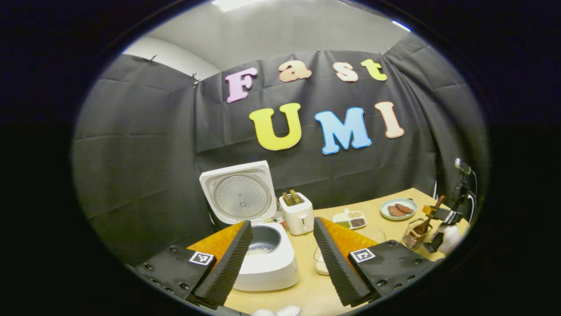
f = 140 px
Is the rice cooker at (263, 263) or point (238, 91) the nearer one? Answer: the rice cooker at (263, 263)
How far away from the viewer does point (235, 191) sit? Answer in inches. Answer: 19.4 in
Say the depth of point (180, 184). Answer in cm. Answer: 83.0 cm
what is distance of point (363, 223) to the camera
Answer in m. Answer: 0.528 m
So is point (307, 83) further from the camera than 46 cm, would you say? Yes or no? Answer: yes
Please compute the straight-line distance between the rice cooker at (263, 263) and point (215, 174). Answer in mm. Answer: 359 mm
